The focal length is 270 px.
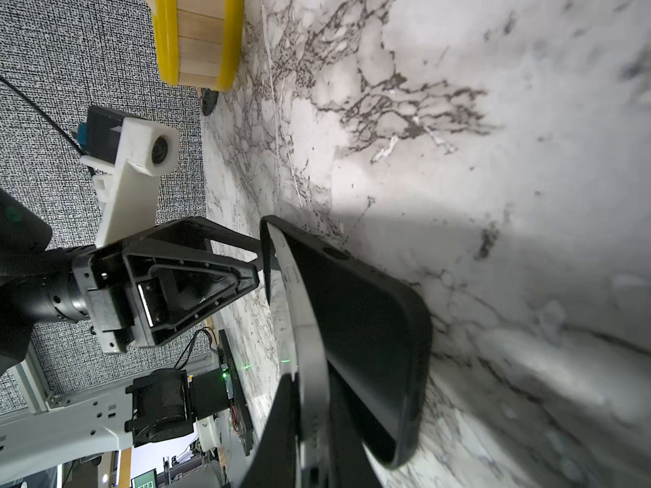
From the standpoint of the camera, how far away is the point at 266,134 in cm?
21.0

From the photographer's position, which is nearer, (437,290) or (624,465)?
(624,465)

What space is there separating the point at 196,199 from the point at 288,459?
65.1 cm

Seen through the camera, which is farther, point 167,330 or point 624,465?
point 167,330

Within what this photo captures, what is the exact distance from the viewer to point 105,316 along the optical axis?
163 millimetres

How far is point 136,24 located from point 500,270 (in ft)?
2.157

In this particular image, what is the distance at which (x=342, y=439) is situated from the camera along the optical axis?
0.067 meters

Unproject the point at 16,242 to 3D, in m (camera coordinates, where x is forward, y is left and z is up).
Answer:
(0.171, 0.204, 0.001)

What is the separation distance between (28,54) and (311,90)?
0.578 meters

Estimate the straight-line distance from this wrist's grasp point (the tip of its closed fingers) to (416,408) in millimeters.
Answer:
37

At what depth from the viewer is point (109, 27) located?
0.443 meters

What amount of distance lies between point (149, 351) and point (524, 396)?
86.2 cm

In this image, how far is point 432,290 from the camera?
94 millimetres

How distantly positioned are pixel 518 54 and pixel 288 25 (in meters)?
0.140

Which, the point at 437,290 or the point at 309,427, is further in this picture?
the point at 437,290

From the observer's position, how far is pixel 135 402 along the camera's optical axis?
373 mm

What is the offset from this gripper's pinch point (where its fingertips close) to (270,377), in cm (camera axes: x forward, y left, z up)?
(18.4, 5.1, -7.9)

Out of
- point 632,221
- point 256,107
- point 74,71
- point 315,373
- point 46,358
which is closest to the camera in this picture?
point 632,221

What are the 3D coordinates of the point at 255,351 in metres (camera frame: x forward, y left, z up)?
(0.324, 0.084, -0.119)

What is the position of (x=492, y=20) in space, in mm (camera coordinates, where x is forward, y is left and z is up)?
(68, -41, 52)

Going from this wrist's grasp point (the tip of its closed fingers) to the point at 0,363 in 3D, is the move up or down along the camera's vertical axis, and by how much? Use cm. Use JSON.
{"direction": "down", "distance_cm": 3.7}

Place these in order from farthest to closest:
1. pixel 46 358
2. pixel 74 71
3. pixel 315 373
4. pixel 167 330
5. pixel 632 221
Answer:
pixel 46 358, pixel 74 71, pixel 167 330, pixel 315 373, pixel 632 221

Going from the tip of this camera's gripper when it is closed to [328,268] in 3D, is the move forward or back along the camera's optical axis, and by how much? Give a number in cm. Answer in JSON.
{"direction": "forward", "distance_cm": 3.0}

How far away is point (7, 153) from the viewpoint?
17.35 inches

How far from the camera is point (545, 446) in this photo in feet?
0.234

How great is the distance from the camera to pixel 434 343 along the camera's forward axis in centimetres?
9.6

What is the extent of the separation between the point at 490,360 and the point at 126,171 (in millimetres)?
214
